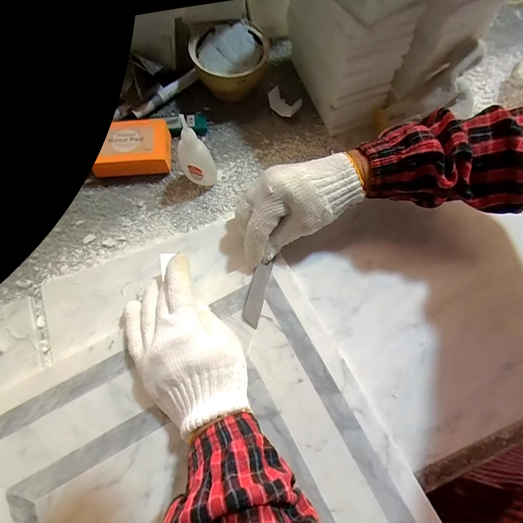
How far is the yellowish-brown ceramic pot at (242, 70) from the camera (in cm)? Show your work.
Edges: (187, 49), (269, 49)
Physical size ≈ 11.3 cm
Size in pixels = 269 − 187 = 82 px
Focal length ≈ 300 px
Distance from the camera = focal length × physical size ÷ size in pixels = 300 × 11.3 ÷ 82 = 41.3 cm
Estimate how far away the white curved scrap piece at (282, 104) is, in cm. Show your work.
Edges: (268, 93), (298, 109)
Physical size ≈ 4.9 cm
Size in pixels = √((298 − 268)² + (109 − 93)²) = 34 px
Distance from the camera = focal length × physical size ÷ size in pixels = 300 × 4.9 ÷ 34 = 43.2 cm
